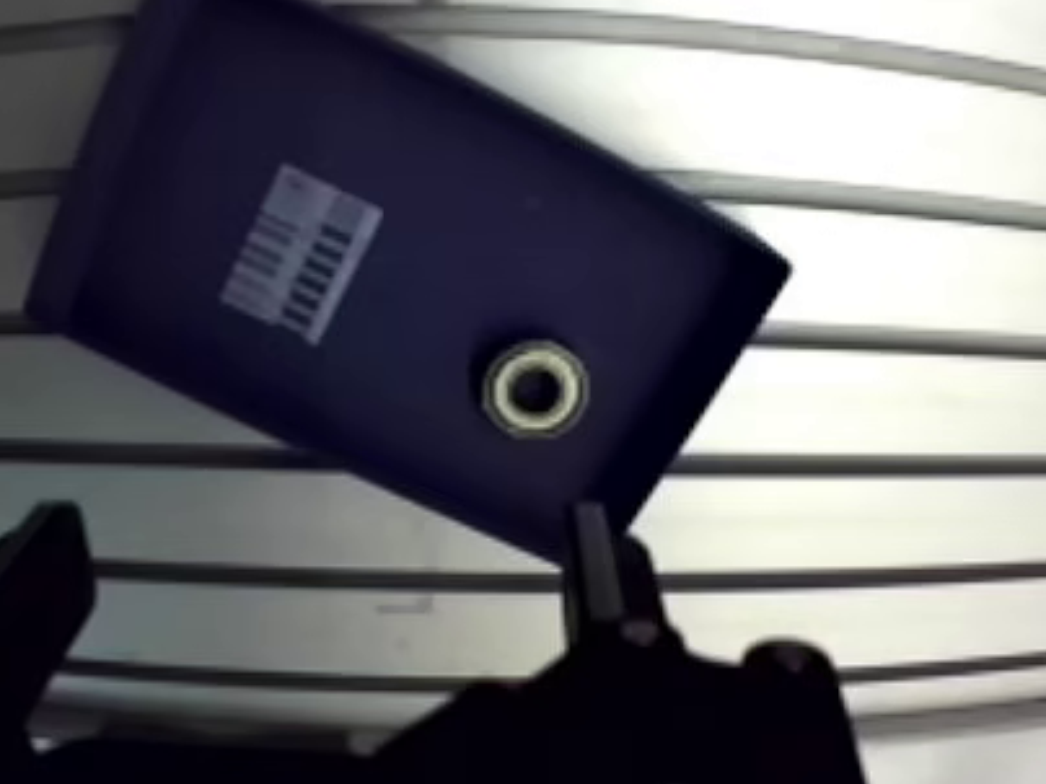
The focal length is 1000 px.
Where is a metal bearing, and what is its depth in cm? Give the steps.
Pixel: (534, 379)
Edges: (482, 389), (586, 389)
Apparent span = 586 - 482 = 104 px
Physical span ~ 3.3 cm
Depth = focal length * physical span / apparent span = 1000 * 3.3 / 104 = 31.7 cm
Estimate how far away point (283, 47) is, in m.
0.286
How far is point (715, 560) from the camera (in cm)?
36.8
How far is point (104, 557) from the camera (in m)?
0.359
